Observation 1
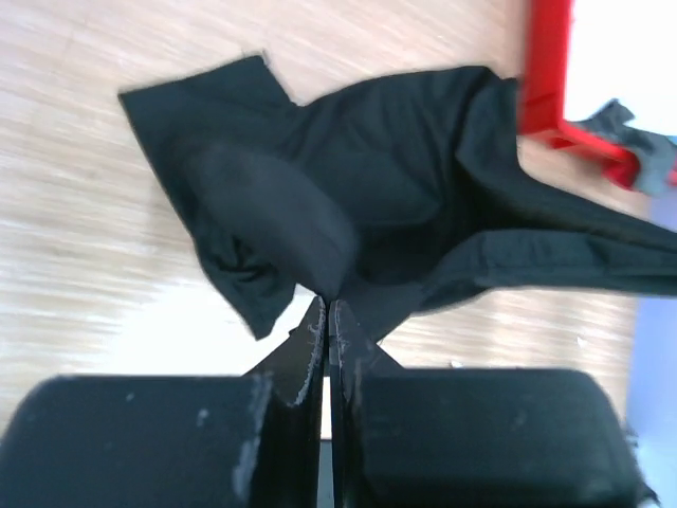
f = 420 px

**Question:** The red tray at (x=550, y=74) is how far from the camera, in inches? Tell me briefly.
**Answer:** Approximately 21.9 inches.

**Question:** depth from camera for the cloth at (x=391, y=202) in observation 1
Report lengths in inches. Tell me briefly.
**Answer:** 19.3 inches.

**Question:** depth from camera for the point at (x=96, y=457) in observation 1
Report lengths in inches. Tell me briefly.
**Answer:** The depth is 1.2 inches.

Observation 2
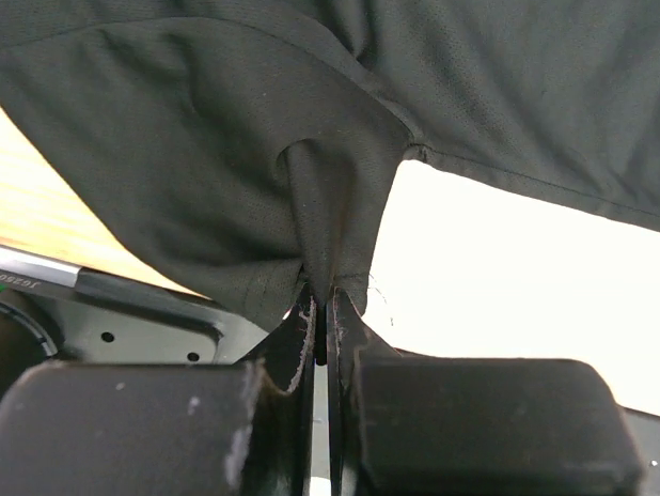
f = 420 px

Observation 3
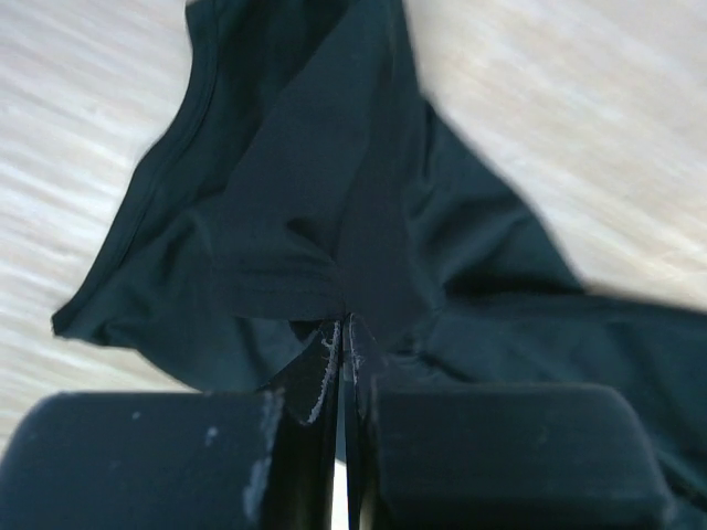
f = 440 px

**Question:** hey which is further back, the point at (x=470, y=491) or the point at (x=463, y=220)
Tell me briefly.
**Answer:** The point at (x=463, y=220), I'd say.

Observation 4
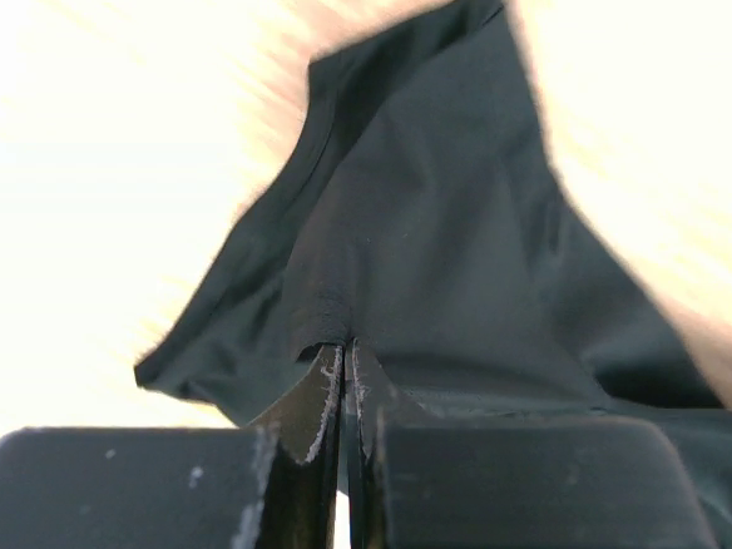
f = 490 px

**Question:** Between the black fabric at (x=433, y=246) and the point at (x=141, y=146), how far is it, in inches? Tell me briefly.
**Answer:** 6.5 inches or so.

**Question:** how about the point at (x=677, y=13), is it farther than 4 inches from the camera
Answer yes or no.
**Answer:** yes

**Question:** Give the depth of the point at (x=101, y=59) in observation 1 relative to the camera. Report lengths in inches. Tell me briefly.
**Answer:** I'd say 13.9 inches.

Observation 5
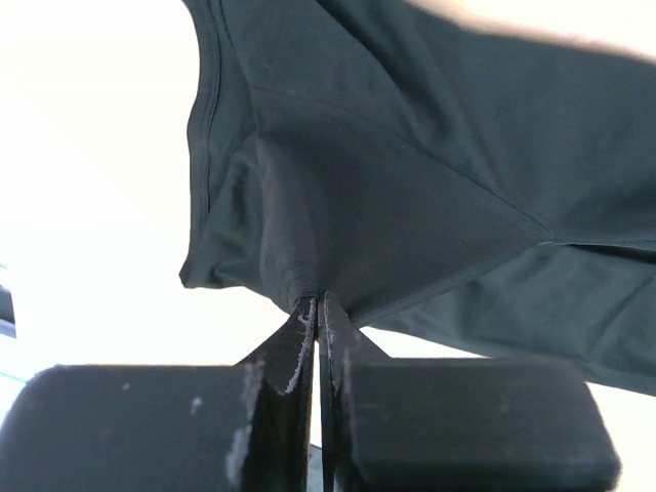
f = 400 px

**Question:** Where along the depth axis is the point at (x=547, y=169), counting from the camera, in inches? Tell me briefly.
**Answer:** 9.4 inches or so.

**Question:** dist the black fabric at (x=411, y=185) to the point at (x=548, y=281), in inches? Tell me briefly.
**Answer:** It comes to 5.0 inches.

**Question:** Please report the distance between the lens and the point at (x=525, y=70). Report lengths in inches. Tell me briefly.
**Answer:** That's 8.6 inches.

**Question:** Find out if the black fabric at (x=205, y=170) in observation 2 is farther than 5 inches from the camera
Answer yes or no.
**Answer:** yes

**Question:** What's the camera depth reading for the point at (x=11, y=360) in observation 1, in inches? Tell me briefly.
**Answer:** Roughly 12.8 inches from the viewpoint.

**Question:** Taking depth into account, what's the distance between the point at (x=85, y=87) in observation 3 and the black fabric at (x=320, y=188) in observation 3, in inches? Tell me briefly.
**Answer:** Straight line: 5.4 inches.

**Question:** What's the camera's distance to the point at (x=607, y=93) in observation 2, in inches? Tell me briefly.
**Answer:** 6.9 inches from the camera.

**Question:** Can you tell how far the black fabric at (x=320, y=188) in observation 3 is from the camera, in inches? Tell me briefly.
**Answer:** About 9.9 inches from the camera.

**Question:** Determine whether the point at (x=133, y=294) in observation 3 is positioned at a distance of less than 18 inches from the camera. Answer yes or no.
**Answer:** yes

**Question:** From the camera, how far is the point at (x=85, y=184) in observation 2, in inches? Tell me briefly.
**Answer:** The depth is 6.7 inches.

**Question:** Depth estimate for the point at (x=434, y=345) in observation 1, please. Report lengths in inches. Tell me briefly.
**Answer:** 20.9 inches.

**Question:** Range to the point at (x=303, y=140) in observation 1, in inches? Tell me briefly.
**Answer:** Close to 17.3 inches.

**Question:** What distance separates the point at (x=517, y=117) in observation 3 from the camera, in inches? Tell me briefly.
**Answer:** It's about 9.7 inches away.

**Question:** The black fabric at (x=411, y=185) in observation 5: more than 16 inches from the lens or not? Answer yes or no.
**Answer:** no

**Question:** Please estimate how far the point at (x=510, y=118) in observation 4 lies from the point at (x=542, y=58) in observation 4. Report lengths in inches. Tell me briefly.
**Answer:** About 1.2 inches.

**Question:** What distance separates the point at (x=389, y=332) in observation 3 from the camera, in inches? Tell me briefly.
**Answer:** Depth: 11.2 inches.

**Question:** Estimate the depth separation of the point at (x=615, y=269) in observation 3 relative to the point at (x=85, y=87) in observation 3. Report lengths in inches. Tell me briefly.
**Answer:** Close to 2.2 inches.

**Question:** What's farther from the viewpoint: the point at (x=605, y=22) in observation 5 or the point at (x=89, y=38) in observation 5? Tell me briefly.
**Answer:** The more distant is the point at (x=89, y=38) in observation 5.

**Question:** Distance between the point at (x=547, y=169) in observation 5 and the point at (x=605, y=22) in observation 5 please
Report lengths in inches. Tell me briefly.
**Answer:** Best guess: 3.1 inches.

